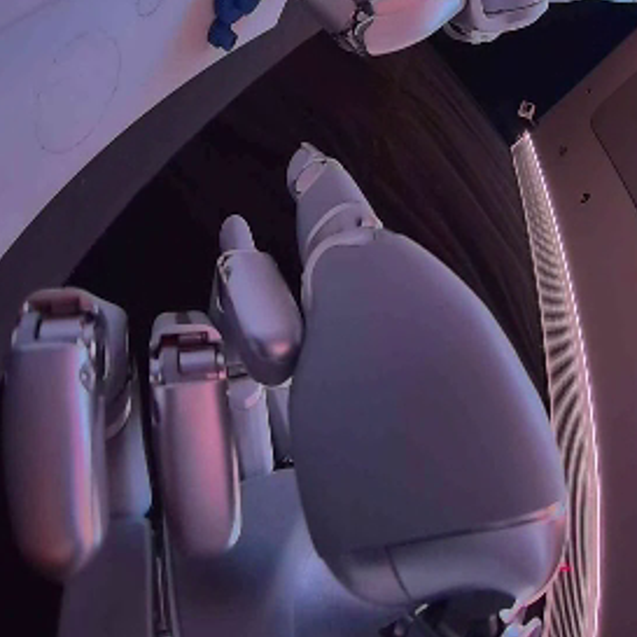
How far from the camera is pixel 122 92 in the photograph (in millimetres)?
166

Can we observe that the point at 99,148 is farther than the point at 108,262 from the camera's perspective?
No

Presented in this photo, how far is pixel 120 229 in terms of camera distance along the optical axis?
0.30m

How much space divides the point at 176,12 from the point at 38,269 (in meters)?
0.19

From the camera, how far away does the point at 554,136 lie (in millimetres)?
1927

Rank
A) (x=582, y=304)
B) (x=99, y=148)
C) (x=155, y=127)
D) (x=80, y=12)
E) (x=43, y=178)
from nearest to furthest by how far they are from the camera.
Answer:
(x=80, y=12) < (x=43, y=178) < (x=99, y=148) < (x=155, y=127) < (x=582, y=304)

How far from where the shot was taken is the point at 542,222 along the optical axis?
1.76 m

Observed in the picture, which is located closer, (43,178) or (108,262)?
(43,178)

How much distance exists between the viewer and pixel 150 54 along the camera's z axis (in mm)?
168

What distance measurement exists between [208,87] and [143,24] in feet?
0.65

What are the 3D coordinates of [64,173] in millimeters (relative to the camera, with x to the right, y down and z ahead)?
(-167, -71, 156)

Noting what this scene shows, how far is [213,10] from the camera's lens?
20.0 centimetres

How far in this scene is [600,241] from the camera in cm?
135.9

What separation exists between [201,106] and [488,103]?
8.667ft

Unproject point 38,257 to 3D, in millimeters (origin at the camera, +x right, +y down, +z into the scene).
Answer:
(-219, -32, 186)

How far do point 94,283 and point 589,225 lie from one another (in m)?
2.27

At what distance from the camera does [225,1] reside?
187 mm

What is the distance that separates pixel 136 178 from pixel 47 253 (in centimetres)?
12.7

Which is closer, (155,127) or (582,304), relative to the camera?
(155,127)

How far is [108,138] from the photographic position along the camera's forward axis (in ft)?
0.60

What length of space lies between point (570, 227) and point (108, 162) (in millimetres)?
2289

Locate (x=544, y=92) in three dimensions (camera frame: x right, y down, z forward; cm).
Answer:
(191.4, -148.0, 193.8)

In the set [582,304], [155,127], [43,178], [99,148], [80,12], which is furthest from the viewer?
[582,304]
